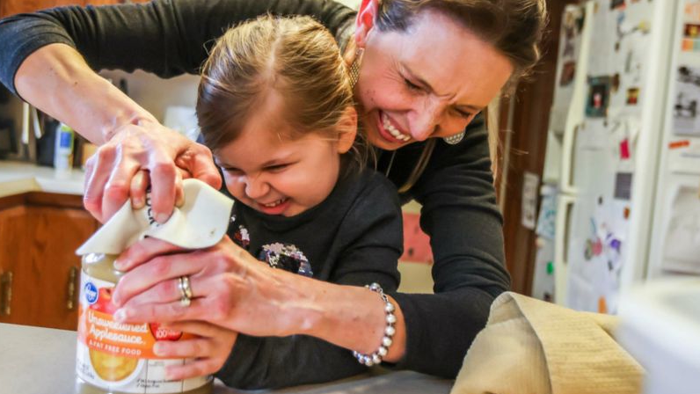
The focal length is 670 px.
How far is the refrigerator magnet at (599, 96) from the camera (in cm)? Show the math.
Edges: (599, 76), (596, 118)
Physical span ≈ 19.2 cm
Apparent span = √((599 - 596)² + (118 - 76)²) = 42 px
Distance = focal length × physical span / apparent span = 670 × 19.2 / 42 = 306.3 cm
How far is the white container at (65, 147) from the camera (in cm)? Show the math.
Edges: (66, 124), (62, 172)
Physical span ≈ 18.9 cm
Apparent span = √((66 - 62)² + (172 - 124)²) = 48 px
Distance = focal length × physical span / apparent span = 670 × 18.9 / 48 = 263.8 cm
